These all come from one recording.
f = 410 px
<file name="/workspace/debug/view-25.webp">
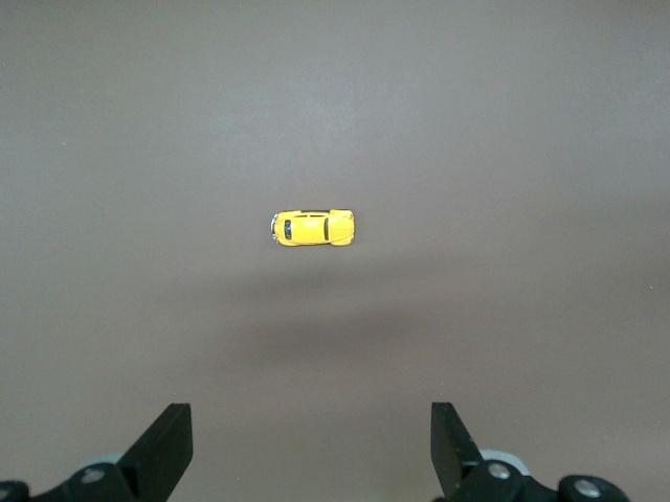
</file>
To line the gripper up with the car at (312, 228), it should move 2.3 cm left and 6.5 cm up.
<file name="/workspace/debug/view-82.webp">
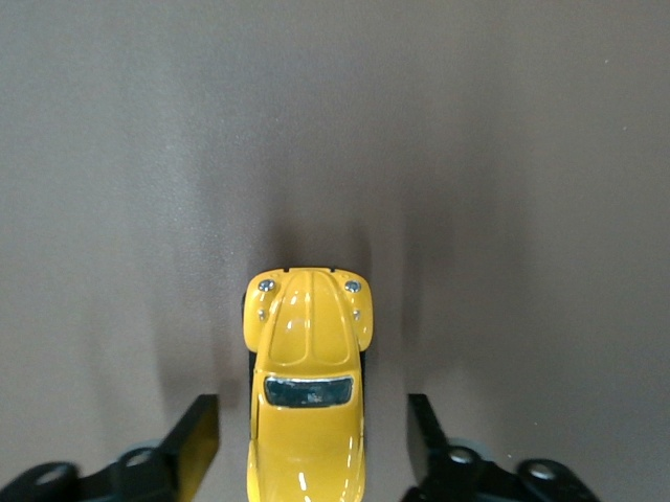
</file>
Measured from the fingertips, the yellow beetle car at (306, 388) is 3.9 cm away.
